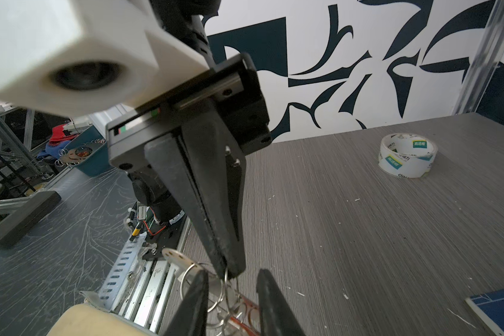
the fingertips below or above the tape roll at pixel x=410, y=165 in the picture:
Below
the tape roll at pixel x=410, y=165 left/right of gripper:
Right
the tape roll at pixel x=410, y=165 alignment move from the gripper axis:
Right by 13.4 in / down by 3.5 in
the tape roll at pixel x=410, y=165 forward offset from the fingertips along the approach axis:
10.8 in
